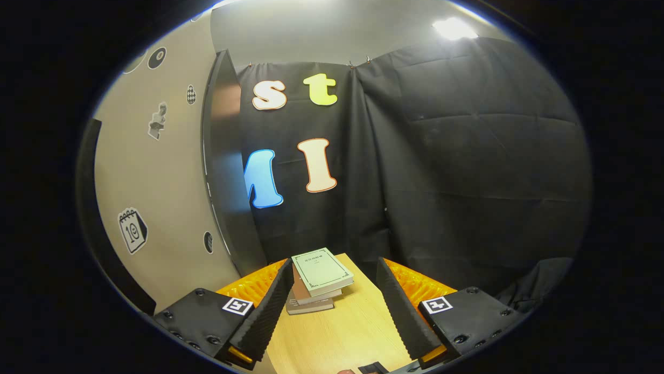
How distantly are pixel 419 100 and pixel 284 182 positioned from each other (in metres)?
0.790

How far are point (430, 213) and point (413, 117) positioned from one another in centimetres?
51.7

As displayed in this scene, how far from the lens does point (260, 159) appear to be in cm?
72.6

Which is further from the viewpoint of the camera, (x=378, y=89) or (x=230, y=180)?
(x=378, y=89)

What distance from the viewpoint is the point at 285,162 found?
792 mm

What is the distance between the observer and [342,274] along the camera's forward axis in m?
0.505

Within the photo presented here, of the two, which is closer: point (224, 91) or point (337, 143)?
point (224, 91)

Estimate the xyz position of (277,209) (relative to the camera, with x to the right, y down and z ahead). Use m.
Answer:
(-0.257, 0.117, 0.773)

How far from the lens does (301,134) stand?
32.60 inches

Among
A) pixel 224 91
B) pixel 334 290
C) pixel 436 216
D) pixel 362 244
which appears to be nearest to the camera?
pixel 224 91

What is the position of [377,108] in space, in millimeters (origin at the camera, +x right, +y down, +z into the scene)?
(259, -519, 883)

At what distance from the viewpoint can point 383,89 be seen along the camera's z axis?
806mm

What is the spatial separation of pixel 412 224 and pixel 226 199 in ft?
2.553

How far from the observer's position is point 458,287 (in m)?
0.515

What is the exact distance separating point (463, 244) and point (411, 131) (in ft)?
2.080

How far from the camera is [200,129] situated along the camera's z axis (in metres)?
0.239

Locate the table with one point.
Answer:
[339,337]

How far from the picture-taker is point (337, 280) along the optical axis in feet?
1.567
